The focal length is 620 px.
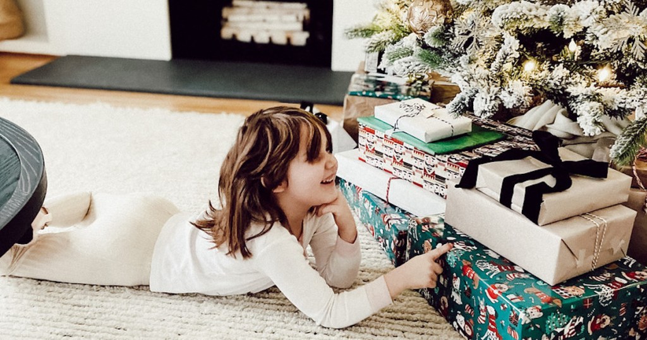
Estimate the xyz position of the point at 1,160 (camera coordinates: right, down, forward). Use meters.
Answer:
(-0.56, -0.02, 1.08)

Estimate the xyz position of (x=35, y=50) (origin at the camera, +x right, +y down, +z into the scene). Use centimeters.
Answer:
(-156, -65, 338)

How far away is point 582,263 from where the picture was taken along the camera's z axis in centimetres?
108

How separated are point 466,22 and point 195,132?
1284mm

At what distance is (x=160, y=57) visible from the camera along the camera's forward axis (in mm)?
3248

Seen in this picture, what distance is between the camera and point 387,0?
172 centimetres

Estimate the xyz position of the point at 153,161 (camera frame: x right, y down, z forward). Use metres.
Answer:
(-0.55, -0.03, 2.02)

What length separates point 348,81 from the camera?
115 inches

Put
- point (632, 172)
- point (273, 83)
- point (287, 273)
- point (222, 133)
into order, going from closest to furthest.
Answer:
point (287, 273)
point (632, 172)
point (222, 133)
point (273, 83)

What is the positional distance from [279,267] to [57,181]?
1023mm

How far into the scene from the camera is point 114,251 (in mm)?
1306

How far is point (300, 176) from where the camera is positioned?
1132 mm

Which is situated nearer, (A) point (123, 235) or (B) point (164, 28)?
(A) point (123, 235)

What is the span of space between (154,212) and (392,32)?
0.74m

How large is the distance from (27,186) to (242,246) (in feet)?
1.24

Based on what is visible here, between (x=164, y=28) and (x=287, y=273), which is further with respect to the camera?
(x=164, y=28)

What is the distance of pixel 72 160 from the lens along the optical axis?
2012 millimetres

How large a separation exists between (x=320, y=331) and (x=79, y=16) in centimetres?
265

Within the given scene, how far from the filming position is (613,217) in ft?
3.64

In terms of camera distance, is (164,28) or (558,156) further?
(164,28)

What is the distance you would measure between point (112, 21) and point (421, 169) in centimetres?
237

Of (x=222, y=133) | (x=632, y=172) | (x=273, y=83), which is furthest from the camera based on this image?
(x=273, y=83)

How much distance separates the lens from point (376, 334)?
1211 millimetres
